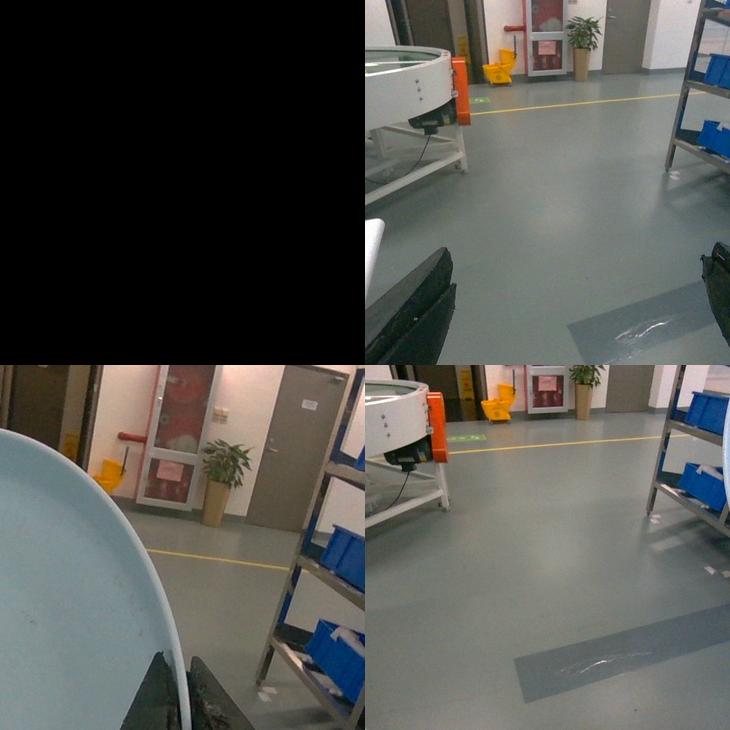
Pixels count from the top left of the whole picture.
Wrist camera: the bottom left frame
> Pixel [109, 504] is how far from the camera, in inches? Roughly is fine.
The camera is 4 in from pixel [109, 504].
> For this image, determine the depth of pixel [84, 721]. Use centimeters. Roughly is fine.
About 11 cm.
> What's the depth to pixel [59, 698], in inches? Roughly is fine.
Depth: 4 in.
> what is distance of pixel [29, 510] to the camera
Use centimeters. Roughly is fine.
Roughly 13 cm.
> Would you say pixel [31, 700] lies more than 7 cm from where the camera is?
yes
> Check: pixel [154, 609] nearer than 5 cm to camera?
no
